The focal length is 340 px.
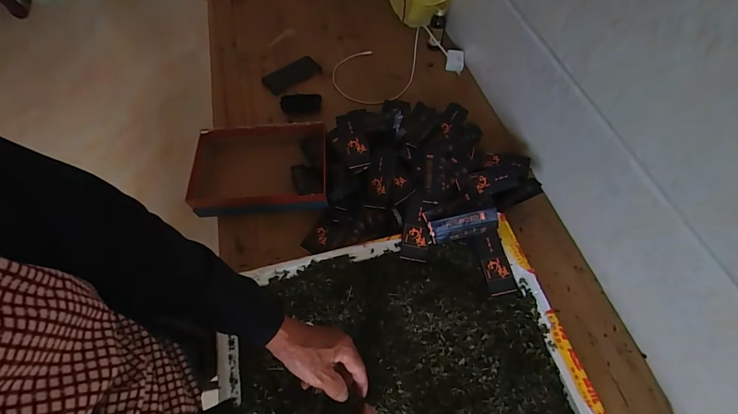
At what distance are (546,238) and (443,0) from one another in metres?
0.74

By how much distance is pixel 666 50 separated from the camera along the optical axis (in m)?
0.48

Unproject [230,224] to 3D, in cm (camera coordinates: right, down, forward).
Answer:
(-30.8, 3.8, 76.2)

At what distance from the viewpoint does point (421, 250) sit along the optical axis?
0.69 metres

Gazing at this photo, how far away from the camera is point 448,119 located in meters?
0.85

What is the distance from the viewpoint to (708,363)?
52.0cm

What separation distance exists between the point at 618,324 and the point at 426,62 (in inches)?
32.24

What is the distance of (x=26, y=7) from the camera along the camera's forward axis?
1.85m

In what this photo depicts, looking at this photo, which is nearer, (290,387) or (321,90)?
(290,387)

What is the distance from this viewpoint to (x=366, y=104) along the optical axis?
95.4cm

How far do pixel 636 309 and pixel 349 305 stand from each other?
1.701 feet

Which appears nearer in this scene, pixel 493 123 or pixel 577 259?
pixel 577 259

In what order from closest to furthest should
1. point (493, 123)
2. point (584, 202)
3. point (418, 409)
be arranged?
point (418, 409) < point (584, 202) < point (493, 123)

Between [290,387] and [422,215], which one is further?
[422,215]

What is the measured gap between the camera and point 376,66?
3.370 feet

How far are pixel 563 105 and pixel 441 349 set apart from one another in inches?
21.69

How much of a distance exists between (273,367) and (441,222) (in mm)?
407

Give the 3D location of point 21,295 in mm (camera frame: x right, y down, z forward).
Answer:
(-218, 56, 215)

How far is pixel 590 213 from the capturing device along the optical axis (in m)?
0.70

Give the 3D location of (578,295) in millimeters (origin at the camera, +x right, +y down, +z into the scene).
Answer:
(417, 176, 686)

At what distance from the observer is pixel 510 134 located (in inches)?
33.81

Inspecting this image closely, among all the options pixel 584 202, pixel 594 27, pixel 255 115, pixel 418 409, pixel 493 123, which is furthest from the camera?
pixel 255 115

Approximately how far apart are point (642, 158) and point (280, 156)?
685 millimetres
